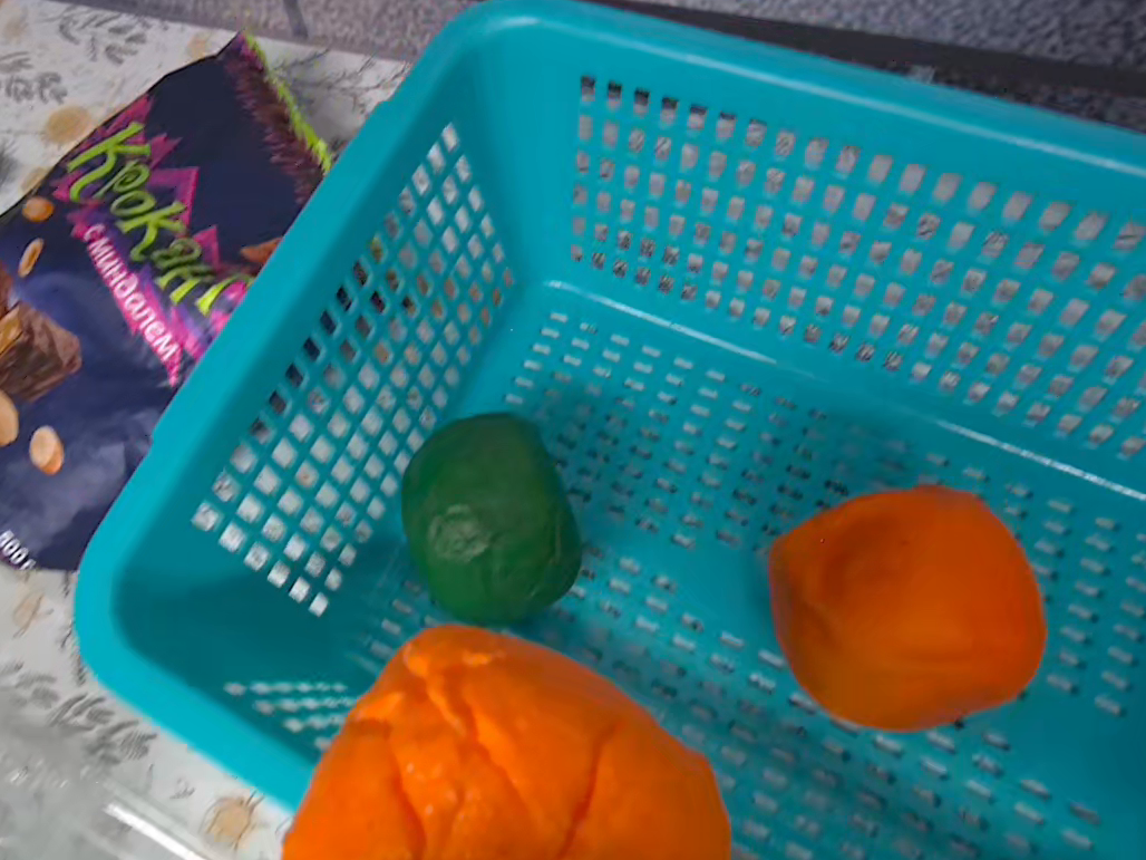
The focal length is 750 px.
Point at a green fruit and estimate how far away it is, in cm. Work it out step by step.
Location: (491, 528)
Endpoints: (409, 547), (564, 494)
Apparent span = sqrt((564 - 409)^2 + (547 - 494)^2) = 164 px
Real span ≈ 5.4 cm
Depth = focal length * real span / apparent span = 750 * 5.4 / 164 = 24.7 cm
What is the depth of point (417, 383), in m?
0.30
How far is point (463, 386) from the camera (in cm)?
32.7
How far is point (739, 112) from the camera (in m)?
0.26
